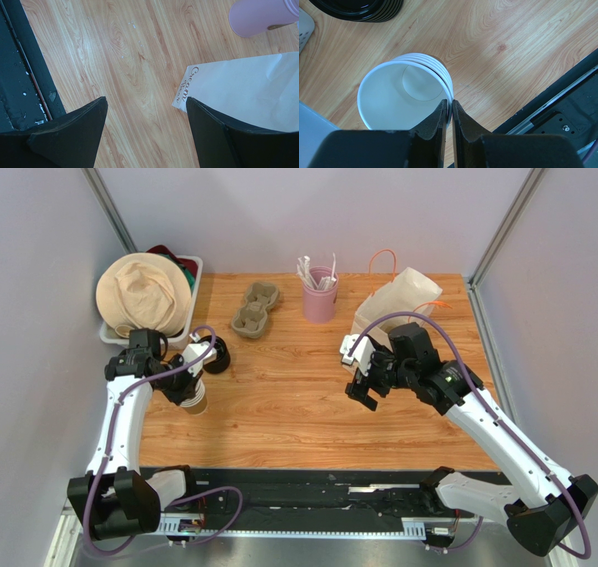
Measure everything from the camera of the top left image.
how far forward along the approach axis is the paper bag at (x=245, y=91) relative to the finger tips 3.0 cm
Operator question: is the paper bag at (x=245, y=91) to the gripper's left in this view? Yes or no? No
